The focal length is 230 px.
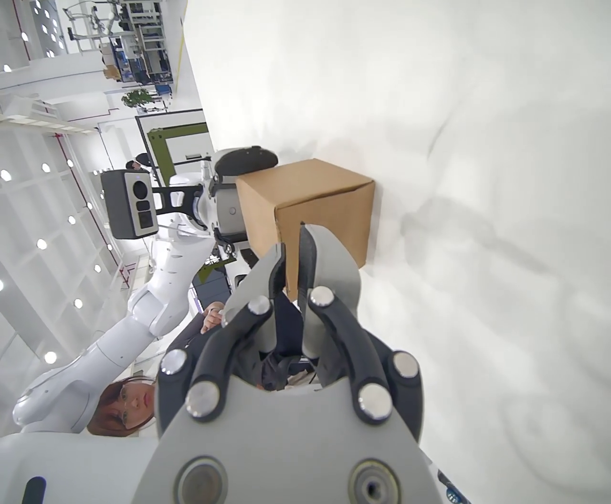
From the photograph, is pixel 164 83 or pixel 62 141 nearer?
pixel 164 83

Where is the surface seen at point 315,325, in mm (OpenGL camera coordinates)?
(6, -31, -79)

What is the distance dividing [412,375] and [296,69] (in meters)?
0.238

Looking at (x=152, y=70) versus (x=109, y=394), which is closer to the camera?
(x=109, y=394)

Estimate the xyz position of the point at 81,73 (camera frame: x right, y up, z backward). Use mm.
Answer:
(-4177, 3160, -4009)

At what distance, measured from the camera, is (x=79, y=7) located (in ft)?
11.074

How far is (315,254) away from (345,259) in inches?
0.54

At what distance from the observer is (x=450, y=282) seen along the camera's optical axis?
0.442 ft

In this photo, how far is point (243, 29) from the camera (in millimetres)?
260

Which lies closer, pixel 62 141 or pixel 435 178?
pixel 435 178

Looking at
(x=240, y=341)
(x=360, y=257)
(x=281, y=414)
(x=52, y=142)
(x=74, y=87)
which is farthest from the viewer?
(x=52, y=142)

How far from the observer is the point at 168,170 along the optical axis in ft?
2.810

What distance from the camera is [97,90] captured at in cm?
424.5

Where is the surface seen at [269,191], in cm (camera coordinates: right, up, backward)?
(-2.0, 3.2, -16.1)

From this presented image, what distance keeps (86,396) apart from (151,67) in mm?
5737

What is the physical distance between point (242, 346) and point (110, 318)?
7.102 m

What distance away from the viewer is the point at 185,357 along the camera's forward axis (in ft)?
0.222

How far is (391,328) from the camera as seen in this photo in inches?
8.00

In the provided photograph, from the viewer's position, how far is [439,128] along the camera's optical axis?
0.364 feet

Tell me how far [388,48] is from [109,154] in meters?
7.510

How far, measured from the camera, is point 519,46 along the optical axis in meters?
0.073

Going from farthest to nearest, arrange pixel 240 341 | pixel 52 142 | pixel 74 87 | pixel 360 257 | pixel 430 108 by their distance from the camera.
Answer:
pixel 52 142 > pixel 74 87 > pixel 360 257 > pixel 430 108 > pixel 240 341

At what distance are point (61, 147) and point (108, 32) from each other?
3.379 meters
